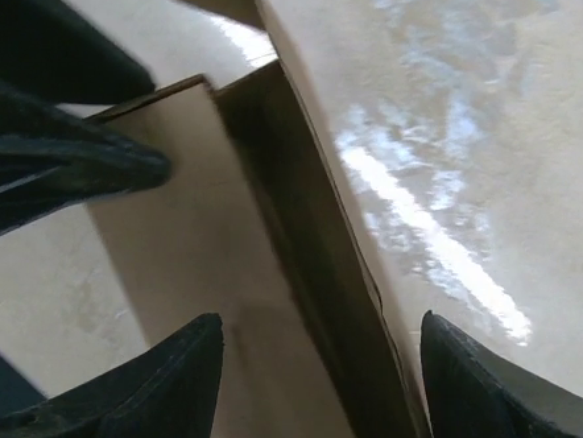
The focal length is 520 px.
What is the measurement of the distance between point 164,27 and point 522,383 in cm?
22.9

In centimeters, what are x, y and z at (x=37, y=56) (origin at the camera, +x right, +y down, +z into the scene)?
(-6.5, -4.1, 14.0)

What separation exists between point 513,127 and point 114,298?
0.695ft

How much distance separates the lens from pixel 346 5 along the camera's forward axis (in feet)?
0.825

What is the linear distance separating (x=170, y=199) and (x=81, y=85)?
41mm

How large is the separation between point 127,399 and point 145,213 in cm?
8.9

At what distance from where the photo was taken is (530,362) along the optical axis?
249mm

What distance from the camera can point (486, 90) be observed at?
249 millimetres

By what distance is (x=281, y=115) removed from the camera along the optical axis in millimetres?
183

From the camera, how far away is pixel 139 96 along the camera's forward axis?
0.545ft

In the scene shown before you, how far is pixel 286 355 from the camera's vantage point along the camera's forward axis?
0.536 feet

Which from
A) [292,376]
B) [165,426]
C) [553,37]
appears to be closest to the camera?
[165,426]

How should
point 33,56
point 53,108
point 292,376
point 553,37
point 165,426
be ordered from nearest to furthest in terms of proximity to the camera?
point 165,426, point 53,108, point 33,56, point 292,376, point 553,37

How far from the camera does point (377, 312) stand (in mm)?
168

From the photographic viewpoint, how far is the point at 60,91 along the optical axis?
6.09 inches

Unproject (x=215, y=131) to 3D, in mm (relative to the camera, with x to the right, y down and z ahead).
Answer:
(-23, -27, 164)

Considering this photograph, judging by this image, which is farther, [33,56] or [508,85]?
[508,85]

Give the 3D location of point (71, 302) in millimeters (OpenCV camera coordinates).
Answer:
(-107, 41, 258)

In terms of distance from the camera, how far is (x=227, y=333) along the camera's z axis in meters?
0.164

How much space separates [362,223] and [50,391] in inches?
6.90

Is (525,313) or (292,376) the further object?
(525,313)

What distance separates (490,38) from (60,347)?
0.257 m
